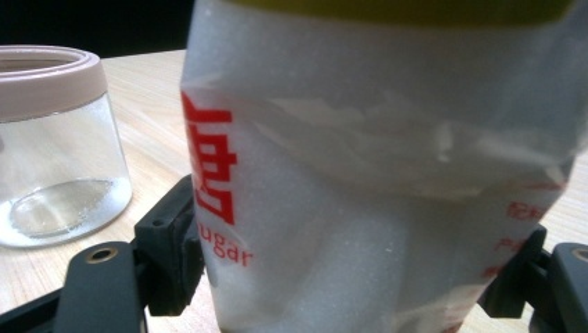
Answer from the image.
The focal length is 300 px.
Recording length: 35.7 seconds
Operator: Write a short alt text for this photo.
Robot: A black robot gripper is around a clear package with red print, with a see-through container on the wooden table nearby.
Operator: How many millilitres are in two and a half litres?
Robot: There are 2,500 millilitres in two and a half litres.
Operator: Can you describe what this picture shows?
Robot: A close-up view shows a package of white granules with red lettering between two black gripper fingers, beside a clear container on a light wood surface.
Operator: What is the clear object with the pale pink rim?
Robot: It is a clear jar with a small amount of something at the bottom.
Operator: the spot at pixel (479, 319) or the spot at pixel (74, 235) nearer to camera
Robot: spot at pixel (479, 319)
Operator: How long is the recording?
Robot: The recording is 35.7 seconds long.
